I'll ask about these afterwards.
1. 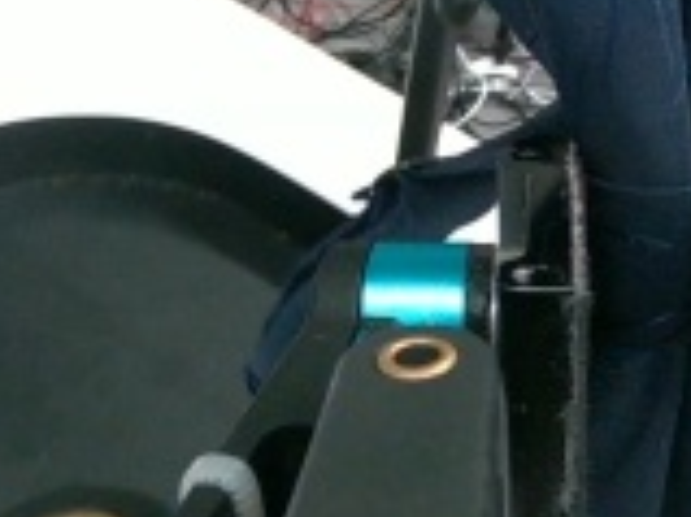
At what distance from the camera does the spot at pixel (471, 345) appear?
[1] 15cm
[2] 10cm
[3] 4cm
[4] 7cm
4
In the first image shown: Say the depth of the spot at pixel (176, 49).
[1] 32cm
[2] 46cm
2
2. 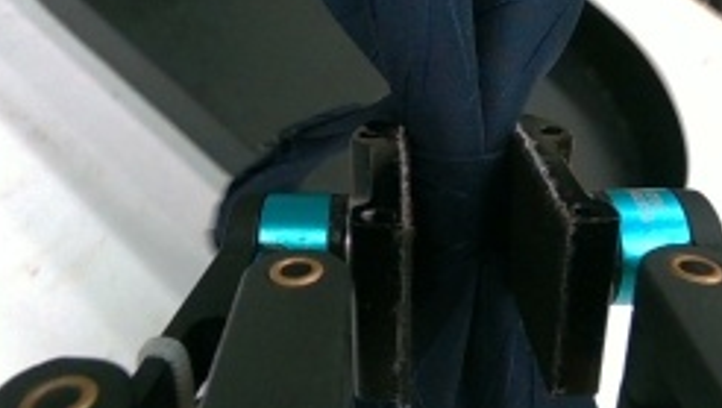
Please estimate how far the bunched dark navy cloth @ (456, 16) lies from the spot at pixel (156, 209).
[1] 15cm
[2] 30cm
1
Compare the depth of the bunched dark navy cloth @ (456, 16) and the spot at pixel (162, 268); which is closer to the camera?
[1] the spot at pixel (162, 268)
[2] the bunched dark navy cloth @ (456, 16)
2
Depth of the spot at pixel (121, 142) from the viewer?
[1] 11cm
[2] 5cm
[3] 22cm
3
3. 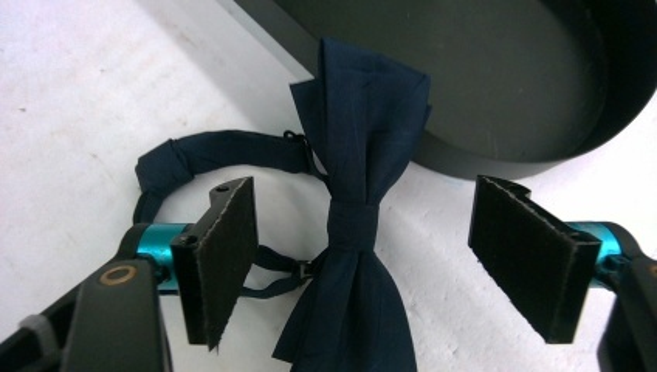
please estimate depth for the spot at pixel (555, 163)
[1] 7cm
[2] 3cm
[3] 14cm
3
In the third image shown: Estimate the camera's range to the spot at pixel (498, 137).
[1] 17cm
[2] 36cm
1
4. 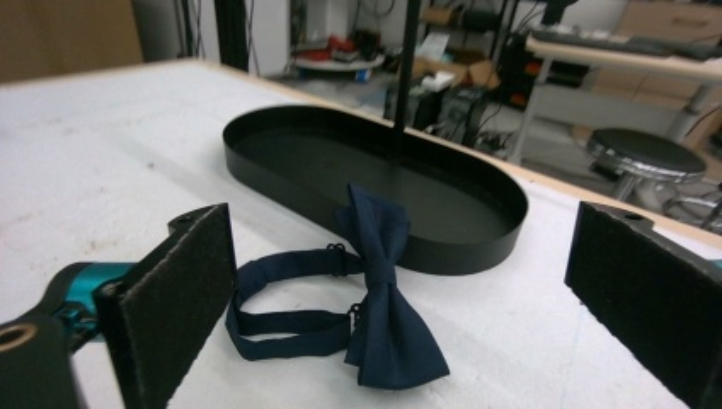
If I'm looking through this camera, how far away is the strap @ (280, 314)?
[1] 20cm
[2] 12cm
1
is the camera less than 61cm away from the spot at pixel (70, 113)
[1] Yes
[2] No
1
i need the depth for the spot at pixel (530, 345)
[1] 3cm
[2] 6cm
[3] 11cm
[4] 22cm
4
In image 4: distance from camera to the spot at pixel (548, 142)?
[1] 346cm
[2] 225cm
2
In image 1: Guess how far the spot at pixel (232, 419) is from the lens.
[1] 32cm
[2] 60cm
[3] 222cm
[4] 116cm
1
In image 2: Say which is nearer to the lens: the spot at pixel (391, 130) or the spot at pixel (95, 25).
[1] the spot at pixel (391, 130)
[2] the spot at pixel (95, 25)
1
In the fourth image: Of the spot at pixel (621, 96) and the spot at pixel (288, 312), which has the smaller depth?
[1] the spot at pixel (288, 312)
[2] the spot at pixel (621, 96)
1
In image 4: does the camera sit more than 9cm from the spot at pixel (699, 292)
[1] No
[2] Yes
1
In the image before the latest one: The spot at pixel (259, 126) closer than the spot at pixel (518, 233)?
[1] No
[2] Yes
1
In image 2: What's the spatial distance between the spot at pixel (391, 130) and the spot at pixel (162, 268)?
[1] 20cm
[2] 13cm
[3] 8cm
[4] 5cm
2
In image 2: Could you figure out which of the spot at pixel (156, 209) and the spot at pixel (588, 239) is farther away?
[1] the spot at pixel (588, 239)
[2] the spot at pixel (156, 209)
2
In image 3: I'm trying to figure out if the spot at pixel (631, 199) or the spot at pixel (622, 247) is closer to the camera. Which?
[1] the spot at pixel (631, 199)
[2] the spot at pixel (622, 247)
2
